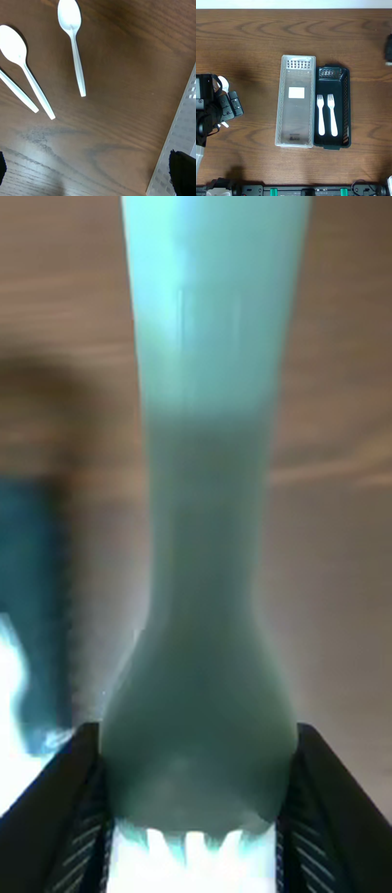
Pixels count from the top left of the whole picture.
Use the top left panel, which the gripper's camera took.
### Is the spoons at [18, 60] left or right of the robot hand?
left

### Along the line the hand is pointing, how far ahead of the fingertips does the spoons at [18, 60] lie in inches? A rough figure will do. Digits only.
8

